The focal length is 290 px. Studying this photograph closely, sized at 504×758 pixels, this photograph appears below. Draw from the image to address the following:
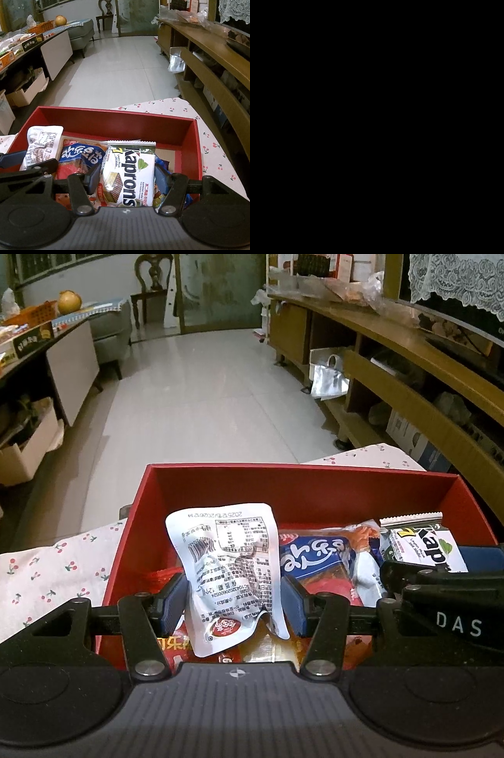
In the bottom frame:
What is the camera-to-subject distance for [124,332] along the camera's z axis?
1233 mm

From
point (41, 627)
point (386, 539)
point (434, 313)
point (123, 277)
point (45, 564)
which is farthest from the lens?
point (123, 277)

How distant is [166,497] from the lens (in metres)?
0.24

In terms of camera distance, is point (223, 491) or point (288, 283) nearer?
point (223, 491)

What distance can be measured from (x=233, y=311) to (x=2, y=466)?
90.72 inches

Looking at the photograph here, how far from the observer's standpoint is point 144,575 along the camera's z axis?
190 mm

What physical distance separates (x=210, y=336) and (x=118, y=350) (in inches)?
37.23

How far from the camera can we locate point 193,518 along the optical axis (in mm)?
170

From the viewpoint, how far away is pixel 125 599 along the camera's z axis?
95 mm

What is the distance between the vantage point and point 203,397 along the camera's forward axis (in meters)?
1.12

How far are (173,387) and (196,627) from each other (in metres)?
1.27

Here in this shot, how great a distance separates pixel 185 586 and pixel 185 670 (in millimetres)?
83

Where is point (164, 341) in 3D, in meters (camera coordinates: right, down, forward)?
(-0.660, -1.283, 1.907)

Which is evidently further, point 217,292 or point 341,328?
point 217,292

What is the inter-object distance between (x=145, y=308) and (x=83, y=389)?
2428 millimetres

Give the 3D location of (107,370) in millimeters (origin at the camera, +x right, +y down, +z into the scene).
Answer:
(-832, -806, 1416)

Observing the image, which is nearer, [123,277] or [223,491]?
[223,491]

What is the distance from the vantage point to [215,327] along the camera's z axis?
2.12 meters

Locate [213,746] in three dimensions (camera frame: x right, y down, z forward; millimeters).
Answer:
(-6, 41, 36)

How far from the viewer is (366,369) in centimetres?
57.8

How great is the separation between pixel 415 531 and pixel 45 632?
0.20m

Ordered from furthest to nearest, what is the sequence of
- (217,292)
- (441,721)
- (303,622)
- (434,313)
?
(217,292), (434,313), (303,622), (441,721)

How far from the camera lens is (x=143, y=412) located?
1.03 m
